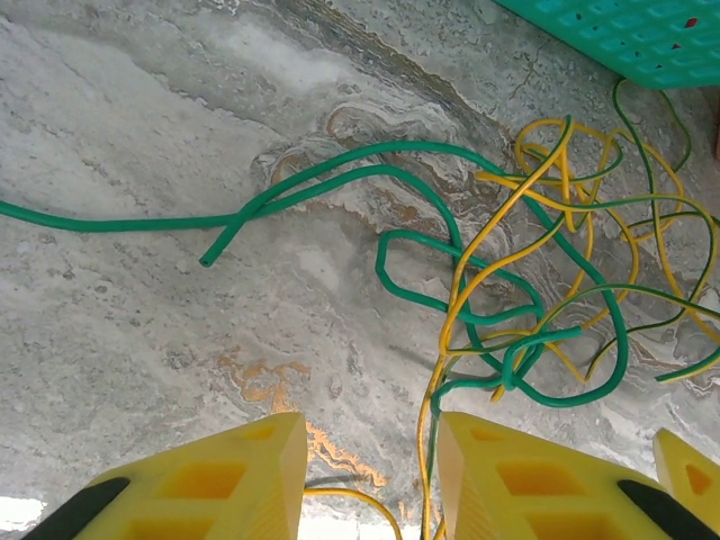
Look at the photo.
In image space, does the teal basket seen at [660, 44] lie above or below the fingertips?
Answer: above
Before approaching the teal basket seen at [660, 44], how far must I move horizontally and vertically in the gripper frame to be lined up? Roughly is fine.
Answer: 10 centimeters right and 8 centimeters up
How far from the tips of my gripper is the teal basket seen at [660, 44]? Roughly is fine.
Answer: approximately 16 centimeters
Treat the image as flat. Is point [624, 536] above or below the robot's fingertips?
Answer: below
